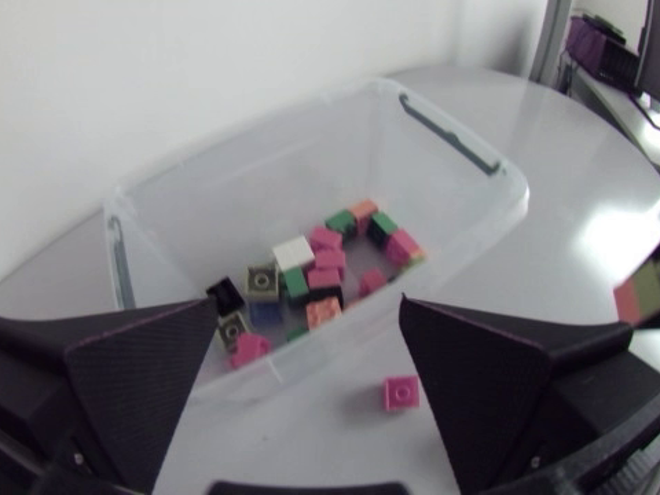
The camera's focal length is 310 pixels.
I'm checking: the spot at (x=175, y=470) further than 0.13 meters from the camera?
Yes.
